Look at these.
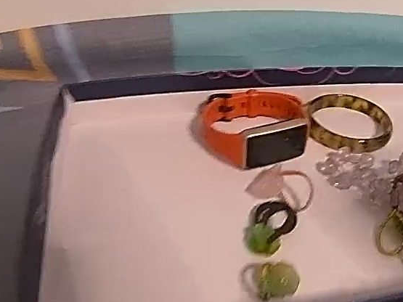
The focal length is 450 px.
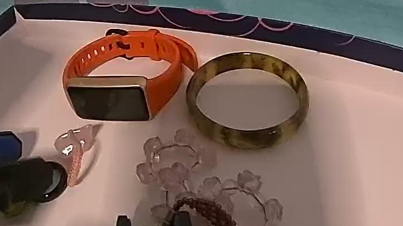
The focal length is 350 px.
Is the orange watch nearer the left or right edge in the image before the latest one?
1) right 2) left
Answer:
1
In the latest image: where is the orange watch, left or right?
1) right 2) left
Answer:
2
